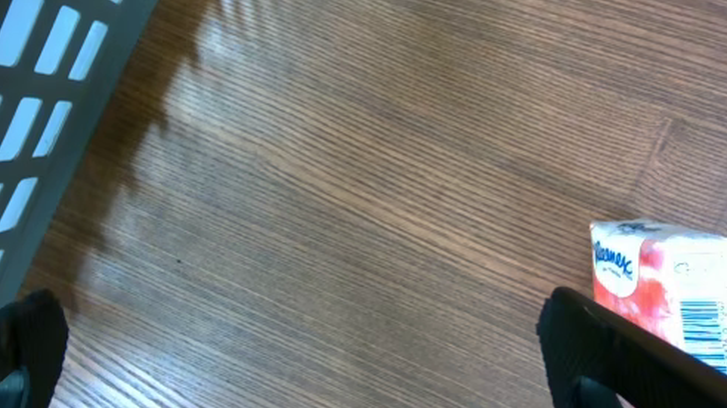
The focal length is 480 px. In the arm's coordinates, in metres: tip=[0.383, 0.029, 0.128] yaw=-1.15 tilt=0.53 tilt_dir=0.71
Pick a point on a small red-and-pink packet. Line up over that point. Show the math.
Small red-and-pink packet: pixel (670, 269)
Where the gripper would land: (352, 231)
Gap right in the image ≈ 0.113 m
Gap up in the image ≈ -0.005 m
Image right, in the arm's axes = (cos(yaw), sin(yaw)) = (cos(-1.15), sin(-1.15)) = (0.408, -0.913)
Image up, in the arm's axes = (-sin(yaw), cos(yaw)) = (0.913, 0.408)
Move = gap right × image right + gap up × image up = 0.113 × (0.408, -0.913) + (-0.005) × (0.913, 0.408) = (0.042, -0.105) m
New position = tip + move = (0.383, 0.029) + (0.042, -0.105) = (0.425, -0.076) m
Length of the move = √(0.042² + (-0.105)²) = 0.113 m
Lined up before the move (within 0.02 m)? 0.113 ≥ 0.02, so no
